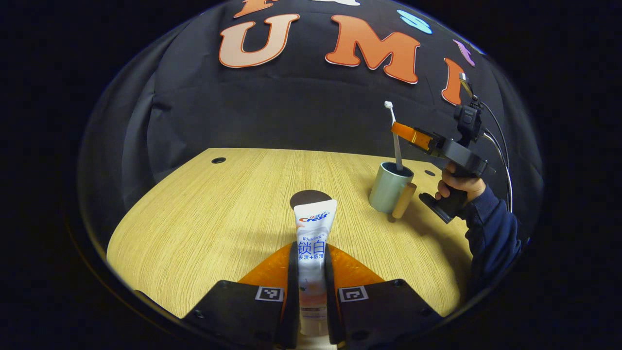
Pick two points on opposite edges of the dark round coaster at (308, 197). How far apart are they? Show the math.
True span ≈ 9.5 cm
Edges: (289, 201), (325, 193)
Apparent span = √((325 - 289)² + (201 - 193)²) = 37 px
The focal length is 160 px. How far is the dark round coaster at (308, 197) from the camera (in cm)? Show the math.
Depth = focal length × true span / apparent span = 160 × 9.5 / 37 = 41.1 cm
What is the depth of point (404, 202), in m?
0.264
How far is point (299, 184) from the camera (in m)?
0.429
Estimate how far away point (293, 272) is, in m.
0.086
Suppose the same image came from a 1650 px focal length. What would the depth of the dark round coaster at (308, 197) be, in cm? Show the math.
Depth = focal length × true span / apparent span = 1650 × 9.5 / 37 = 423.6 cm
